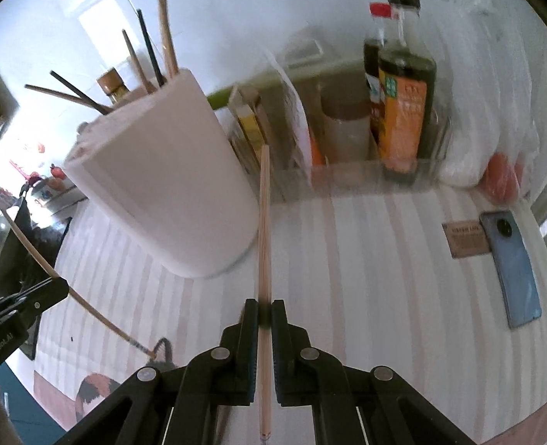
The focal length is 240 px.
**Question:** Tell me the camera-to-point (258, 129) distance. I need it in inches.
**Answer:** 9.9

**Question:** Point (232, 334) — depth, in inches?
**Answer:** 3.5

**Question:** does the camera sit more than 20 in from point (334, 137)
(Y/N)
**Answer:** N

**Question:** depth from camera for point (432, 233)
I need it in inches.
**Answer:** 9.9

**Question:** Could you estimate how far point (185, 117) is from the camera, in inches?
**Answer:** 6.7

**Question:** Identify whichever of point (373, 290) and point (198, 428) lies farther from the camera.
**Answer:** point (373, 290)

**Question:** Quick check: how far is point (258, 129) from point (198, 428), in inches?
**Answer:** 10.3

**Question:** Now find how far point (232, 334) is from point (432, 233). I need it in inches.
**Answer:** 10.8

